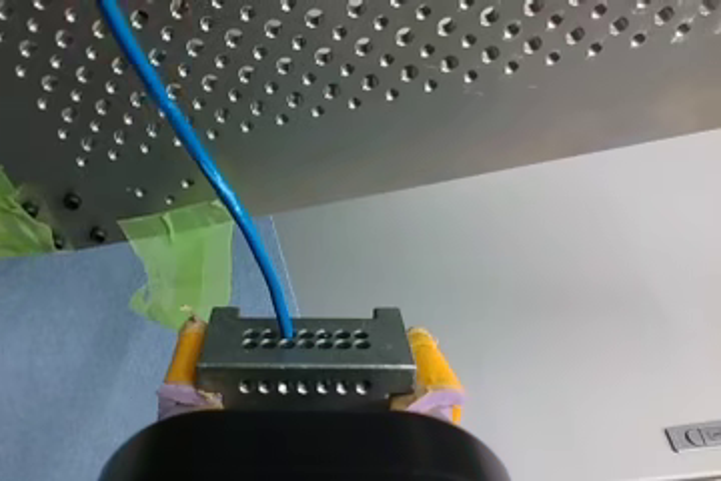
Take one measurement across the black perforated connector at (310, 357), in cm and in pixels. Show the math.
Real span ≈ 4.0 cm
Opposite edges: (199, 357), (411, 357)
Span in the image = 411 − 199 = 212 px
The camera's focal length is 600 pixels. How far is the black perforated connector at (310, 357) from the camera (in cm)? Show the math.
Depth = focal length × real span ÷ span in the image = 600 × 4.0 ÷ 212 = 11.3 cm
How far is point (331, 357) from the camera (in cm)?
11.4
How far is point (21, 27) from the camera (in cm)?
29.1
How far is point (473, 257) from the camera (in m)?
0.612
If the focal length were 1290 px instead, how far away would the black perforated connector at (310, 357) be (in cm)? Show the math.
Depth = focal length × real span ÷ span in the image = 1290 × 4.0 ÷ 212 = 24.3 cm
